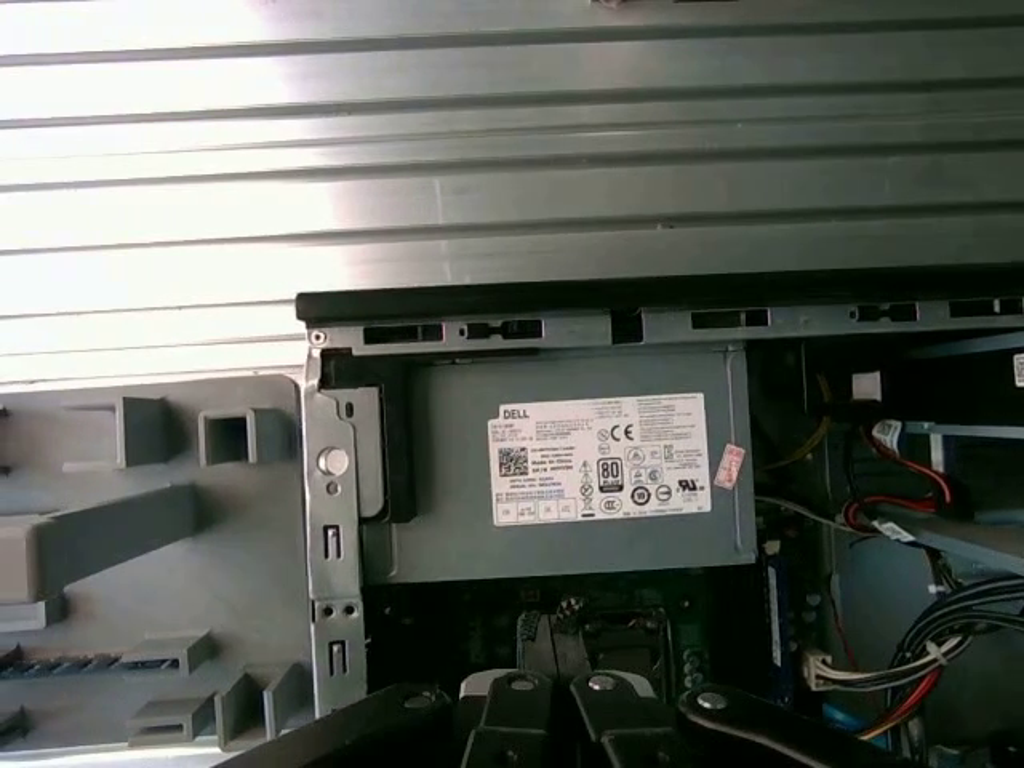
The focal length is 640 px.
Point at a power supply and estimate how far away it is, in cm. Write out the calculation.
Position in the image: (560, 464)
Edge pixels: (416, 470), (743, 453)
Span in pixels = √((743 − 416)² + (470 − 453)²) = 327 px
Real span ≈ 11.6 cm
Distance from the camera = focal length × real span ÷ span in pixels = 640 × 11.6 ÷ 327 = 22.7 cm
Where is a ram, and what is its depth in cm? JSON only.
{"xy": [64, 663], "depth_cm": 35.8}
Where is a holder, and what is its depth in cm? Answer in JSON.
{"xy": [146, 530], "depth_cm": 31.9}
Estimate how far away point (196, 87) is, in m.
0.38
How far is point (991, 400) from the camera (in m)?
0.26
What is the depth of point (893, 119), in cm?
39.0
